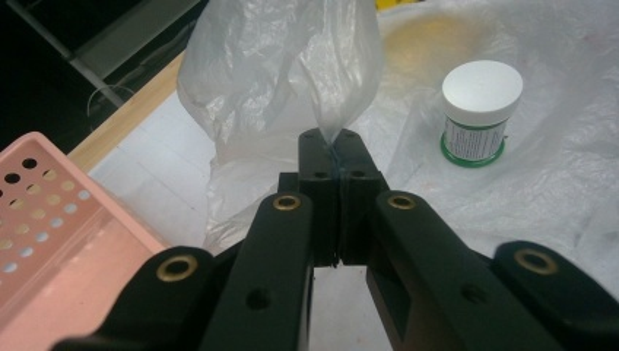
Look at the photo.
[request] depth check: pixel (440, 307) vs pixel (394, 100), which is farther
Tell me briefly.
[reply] It would be pixel (394, 100).
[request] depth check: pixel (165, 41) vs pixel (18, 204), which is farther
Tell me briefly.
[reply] It would be pixel (165, 41).
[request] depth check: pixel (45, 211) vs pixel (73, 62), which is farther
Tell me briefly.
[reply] It would be pixel (73, 62).
